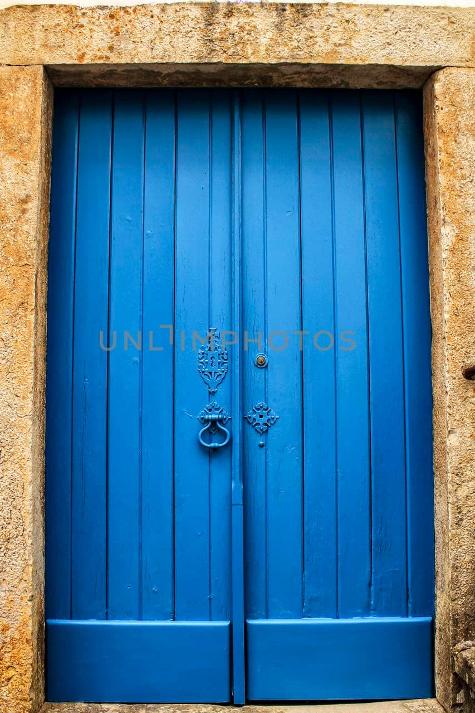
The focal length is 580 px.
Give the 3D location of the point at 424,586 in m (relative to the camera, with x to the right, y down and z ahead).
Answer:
(0.72, 0.88, 2.25)

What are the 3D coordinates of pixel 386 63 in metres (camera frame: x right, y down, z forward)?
(0.55, -1.09, 2.13)

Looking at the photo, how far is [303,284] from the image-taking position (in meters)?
2.28

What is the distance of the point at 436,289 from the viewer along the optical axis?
2199mm

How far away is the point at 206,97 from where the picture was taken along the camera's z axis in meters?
2.30

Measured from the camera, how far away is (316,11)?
2.12 m

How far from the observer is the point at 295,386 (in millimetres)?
2266

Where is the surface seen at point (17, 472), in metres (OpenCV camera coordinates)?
(-0.79, 0.41, 2.06)

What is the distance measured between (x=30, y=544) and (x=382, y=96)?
7.19 feet

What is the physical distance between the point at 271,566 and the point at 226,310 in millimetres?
1005

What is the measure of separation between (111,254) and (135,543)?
3.69 ft

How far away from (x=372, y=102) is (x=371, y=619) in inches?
79.8

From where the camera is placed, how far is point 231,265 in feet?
7.44

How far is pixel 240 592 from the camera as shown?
2.20 metres

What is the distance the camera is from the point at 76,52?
6.88ft

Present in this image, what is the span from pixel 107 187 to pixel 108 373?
0.74 metres

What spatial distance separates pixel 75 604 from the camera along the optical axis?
2220 millimetres

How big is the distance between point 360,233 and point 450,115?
1.75ft
